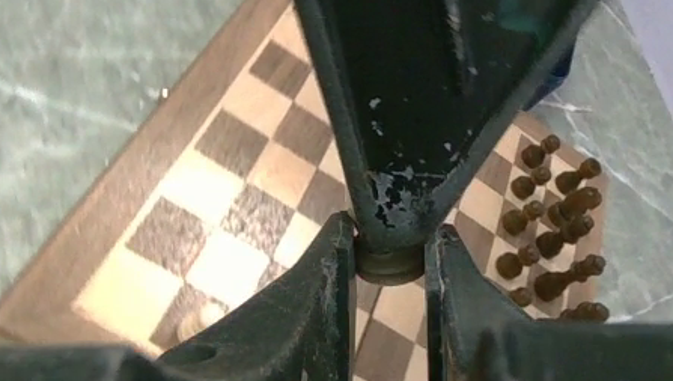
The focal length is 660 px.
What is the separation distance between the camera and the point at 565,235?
0.39 meters

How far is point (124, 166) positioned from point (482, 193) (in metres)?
0.21

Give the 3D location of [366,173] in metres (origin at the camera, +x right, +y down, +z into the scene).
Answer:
(0.006, -0.003, 0.127)

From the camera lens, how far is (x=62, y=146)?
1.094 ft

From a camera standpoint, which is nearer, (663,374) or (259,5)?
(663,374)

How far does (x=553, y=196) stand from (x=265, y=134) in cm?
20.7

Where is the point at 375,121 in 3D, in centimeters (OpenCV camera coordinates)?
(0.8, -1.3, 12.2)

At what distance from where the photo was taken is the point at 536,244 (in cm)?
41.0

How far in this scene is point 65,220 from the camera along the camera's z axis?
0.29 metres

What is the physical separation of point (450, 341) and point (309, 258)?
0.04 m

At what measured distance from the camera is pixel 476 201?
403mm

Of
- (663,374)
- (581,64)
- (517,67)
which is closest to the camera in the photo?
(663,374)

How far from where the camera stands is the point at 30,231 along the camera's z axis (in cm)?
31.1

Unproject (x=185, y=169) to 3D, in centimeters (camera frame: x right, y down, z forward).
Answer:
(-7.1, -1.1, 32.8)

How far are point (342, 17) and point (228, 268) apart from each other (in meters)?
0.22

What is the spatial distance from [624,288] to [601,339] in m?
0.48

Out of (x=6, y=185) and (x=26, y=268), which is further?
(x=6, y=185)

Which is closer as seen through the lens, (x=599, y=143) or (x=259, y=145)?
(x=259, y=145)

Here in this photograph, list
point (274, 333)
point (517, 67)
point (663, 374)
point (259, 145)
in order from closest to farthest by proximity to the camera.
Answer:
point (663, 374) < point (274, 333) < point (517, 67) < point (259, 145)

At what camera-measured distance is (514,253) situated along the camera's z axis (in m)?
0.39

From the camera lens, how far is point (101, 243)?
29.6 cm

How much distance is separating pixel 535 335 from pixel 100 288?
0.906 feet

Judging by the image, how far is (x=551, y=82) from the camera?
447 mm
